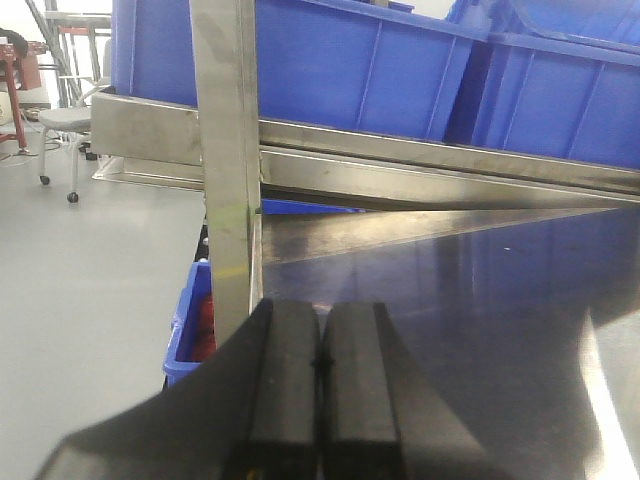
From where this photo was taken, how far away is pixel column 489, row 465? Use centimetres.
6.4
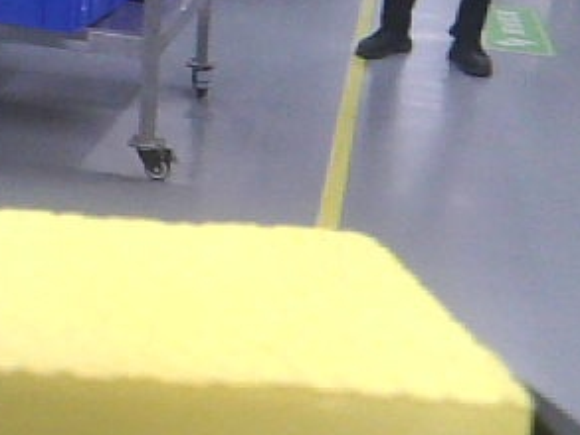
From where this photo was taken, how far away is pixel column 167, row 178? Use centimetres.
254.0
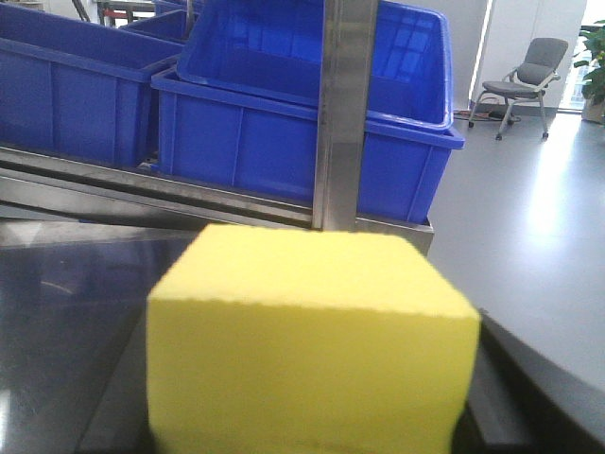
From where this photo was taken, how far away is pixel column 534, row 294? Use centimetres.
204.9
